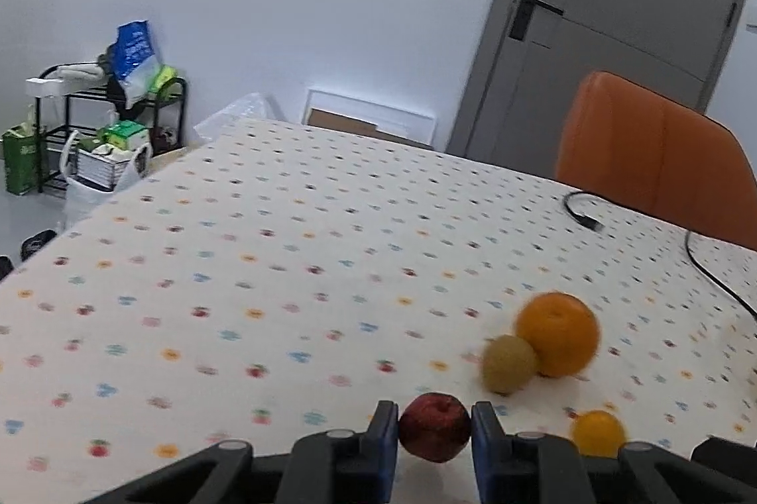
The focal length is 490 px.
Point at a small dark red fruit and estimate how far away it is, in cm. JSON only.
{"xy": [434, 428], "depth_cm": 13.8}
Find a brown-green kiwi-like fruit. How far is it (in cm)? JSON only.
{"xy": [509, 365], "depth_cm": 21.1}
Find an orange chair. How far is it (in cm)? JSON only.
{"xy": [655, 166], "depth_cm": 71.0}
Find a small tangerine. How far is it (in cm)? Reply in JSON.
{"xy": [598, 432], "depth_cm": 18.6}
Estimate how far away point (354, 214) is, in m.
0.331
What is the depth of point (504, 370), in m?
0.210
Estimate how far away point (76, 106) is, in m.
1.474
